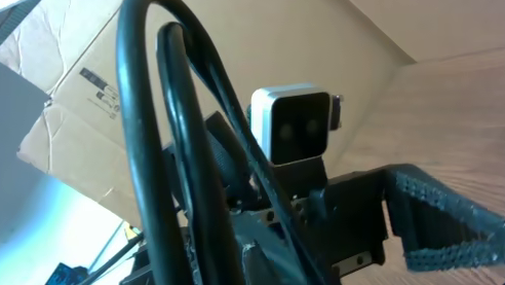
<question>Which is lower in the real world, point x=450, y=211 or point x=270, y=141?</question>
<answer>point x=450, y=211</answer>
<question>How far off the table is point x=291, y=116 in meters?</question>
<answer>0.355</answer>
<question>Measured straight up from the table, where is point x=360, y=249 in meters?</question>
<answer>0.264</answer>
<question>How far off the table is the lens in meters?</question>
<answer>0.406</answer>
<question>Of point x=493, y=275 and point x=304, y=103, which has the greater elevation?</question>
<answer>point x=304, y=103</answer>
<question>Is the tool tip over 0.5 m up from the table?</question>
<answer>no</answer>
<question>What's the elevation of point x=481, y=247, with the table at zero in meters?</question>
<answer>0.250</answer>
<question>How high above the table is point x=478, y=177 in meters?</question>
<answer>0.000</answer>
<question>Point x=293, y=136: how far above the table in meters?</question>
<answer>0.346</answer>
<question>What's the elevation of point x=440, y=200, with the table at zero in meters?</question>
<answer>0.266</answer>
